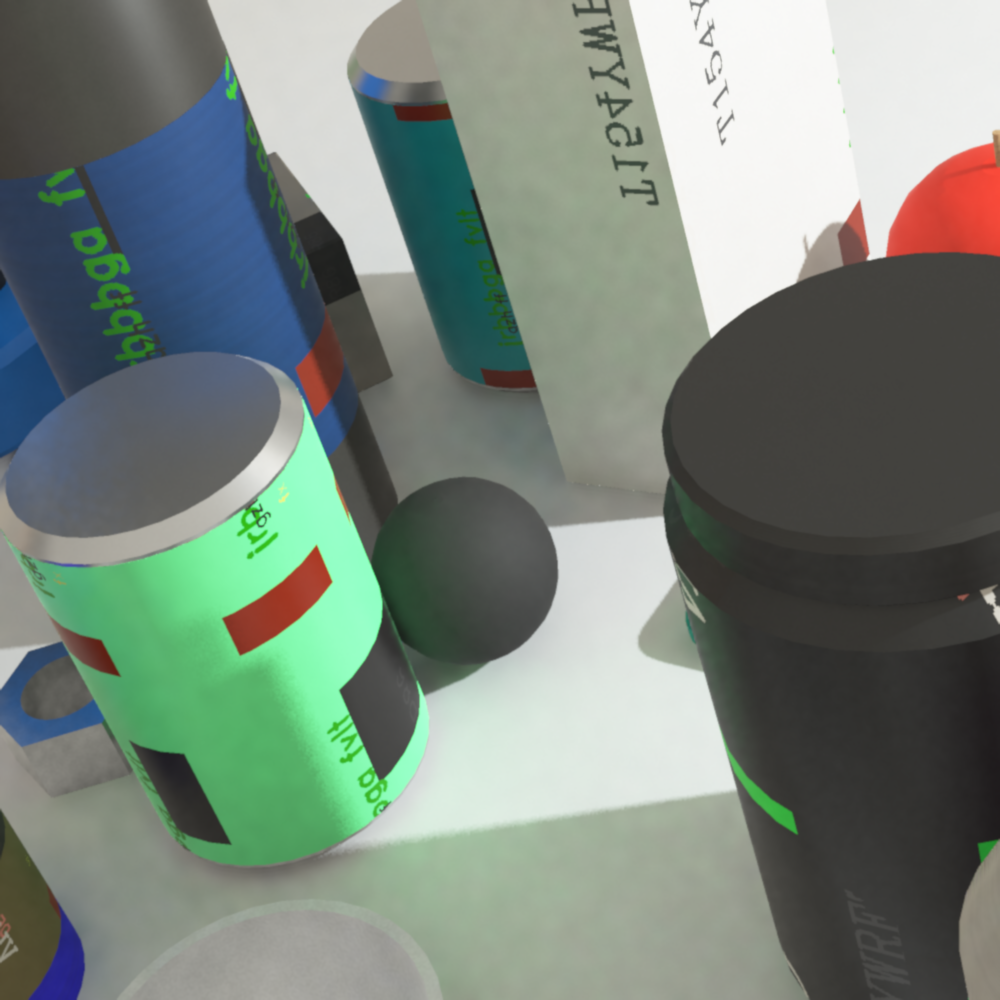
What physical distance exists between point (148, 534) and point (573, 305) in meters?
0.15

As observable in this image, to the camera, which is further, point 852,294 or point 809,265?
point 809,265

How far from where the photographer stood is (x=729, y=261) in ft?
1.71

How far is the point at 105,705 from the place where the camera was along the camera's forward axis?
1.546ft

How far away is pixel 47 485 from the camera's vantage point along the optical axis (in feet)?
1.48

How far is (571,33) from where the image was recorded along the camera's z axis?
0.47 metres

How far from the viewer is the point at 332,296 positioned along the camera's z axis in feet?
2.05

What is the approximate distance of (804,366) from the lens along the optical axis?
35.4 centimetres

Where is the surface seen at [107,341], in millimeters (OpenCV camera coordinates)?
(-100, -40, 511)

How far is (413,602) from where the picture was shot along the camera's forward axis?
0.51 metres

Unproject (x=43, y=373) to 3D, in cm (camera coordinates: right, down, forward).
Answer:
(-15.2, -4.2, 66.9)

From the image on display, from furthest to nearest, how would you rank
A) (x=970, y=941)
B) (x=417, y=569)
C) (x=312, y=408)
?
(x=312, y=408)
(x=417, y=569)
(x=970, y=941)

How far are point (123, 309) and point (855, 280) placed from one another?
0.21 metres

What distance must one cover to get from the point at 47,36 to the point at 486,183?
0.389ft

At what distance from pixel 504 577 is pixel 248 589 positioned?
0.273 feet

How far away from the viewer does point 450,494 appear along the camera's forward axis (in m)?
0.51

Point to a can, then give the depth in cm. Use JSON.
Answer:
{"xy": [219, 605], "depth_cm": 44.0}

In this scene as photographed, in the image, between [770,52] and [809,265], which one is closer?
[770,52]
